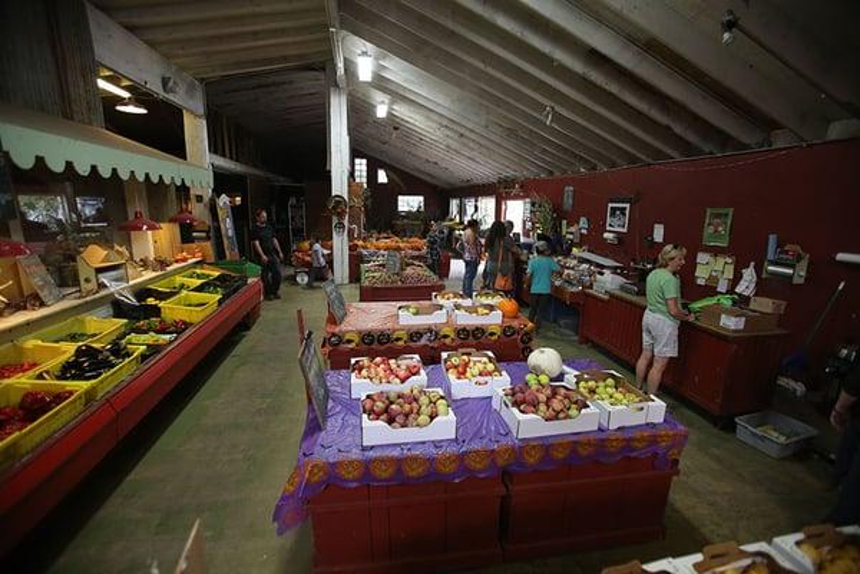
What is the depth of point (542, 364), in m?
3.223
